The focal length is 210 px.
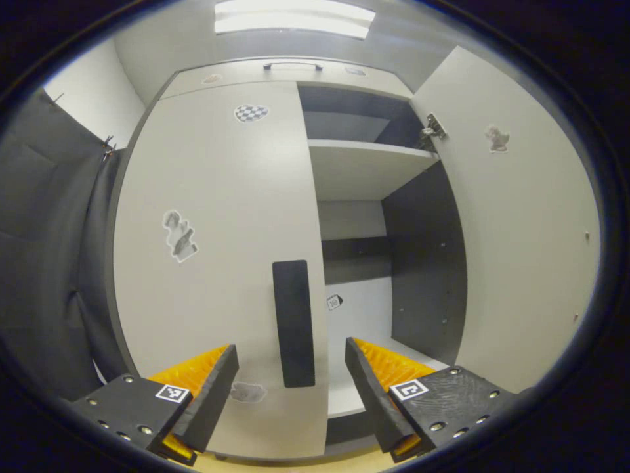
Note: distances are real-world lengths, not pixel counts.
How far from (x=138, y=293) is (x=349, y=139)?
1.958 feet

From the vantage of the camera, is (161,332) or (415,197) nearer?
(161,332)

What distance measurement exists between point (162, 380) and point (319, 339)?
163mm

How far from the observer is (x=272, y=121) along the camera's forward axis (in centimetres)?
24.6

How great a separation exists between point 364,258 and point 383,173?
0.858 feet

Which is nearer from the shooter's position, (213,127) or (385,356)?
(385,356)

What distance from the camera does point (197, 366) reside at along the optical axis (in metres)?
0.089

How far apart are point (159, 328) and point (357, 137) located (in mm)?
627

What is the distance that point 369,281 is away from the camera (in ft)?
1.786

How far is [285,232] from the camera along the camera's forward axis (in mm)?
216

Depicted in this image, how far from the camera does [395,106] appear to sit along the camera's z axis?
0.358 m

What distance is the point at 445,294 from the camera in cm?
33.6

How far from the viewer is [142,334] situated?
0.160m

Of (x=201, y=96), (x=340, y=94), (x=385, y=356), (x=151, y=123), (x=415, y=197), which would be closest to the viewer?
(x=385, y=356)

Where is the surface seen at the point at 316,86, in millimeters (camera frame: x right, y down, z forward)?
(15, -318, 299)

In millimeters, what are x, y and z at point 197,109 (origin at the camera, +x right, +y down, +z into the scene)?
(-175, -231, 234)

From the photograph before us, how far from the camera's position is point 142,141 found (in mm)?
205

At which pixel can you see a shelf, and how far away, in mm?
[358, 167], 361 mm
